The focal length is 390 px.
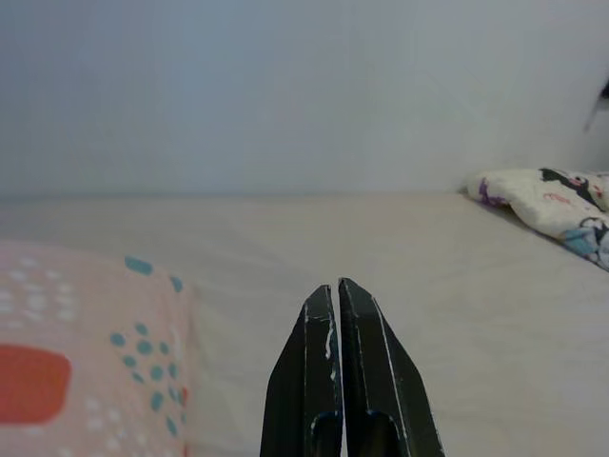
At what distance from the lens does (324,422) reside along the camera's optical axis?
68 millimetres

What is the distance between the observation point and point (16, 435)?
206 millimetres

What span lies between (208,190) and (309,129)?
0.25 metres

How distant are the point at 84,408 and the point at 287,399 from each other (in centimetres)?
22.3

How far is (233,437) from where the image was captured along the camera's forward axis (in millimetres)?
359

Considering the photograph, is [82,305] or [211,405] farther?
[211,405]

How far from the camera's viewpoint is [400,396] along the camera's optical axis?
0.232ft

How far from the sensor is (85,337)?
0.946 feet

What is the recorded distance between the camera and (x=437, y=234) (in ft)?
2.76

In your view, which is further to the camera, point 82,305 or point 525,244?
point 525,244

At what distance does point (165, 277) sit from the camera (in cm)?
47.3

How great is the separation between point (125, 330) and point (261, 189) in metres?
0.56

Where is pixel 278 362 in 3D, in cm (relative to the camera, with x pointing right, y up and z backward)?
(-0.6, -2.9, -8.4)

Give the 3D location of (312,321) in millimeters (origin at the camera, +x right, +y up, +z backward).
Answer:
(1, -22, -92)

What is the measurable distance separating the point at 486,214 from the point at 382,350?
3.460ft

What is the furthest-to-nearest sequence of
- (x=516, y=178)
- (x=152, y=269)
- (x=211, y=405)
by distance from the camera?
(x=516, y=178) → (x=152, y=269) → (x=211, y=405)

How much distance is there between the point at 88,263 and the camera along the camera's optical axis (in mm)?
389

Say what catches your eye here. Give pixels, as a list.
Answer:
- pale wall [286, 87]
